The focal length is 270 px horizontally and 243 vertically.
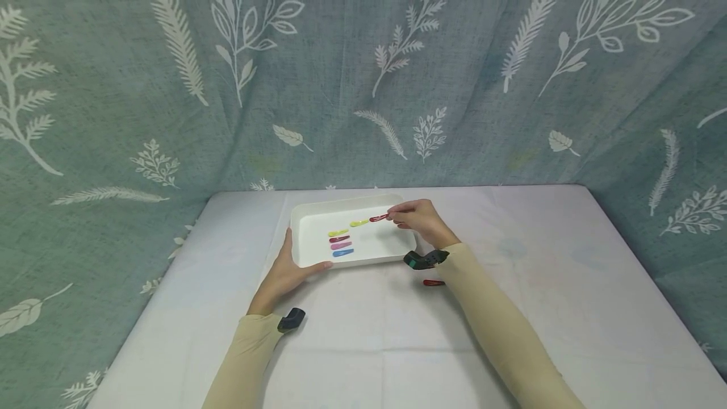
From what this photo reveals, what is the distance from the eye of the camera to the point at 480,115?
0.579m

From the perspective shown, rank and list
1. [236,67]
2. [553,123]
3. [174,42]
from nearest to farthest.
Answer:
1. [174,42]
2. [236,67]
3. [553,123]

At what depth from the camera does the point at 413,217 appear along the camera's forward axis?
1.644ft

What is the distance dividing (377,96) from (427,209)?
273 millimetres

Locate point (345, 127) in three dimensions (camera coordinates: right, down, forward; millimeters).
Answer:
(-67, -182, 589)

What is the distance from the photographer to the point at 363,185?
73.9 centimetres

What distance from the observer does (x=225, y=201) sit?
74.7 centimetres

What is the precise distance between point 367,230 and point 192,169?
0.431m

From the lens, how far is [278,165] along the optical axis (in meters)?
0.699

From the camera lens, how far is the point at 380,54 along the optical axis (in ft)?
1.543

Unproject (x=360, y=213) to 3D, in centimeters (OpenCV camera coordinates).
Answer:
(-4.0, 2.8, 67.6)

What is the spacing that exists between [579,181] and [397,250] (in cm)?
51.4

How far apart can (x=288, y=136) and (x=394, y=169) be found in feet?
0.883

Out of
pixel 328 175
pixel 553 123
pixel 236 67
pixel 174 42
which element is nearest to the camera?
pixel 174 42

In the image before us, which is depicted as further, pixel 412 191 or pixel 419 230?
pixel 412 191

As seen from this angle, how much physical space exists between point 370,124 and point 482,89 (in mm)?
237

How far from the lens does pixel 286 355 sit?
474mm

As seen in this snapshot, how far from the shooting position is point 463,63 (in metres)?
0.504

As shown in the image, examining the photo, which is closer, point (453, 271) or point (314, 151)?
point (453, 271)

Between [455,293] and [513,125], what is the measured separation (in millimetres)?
417

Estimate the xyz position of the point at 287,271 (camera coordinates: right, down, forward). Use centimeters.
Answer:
(-17.0, 14.4, 52.1)

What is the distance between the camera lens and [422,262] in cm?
47.0

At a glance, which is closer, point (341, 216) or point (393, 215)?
point (393, 215)
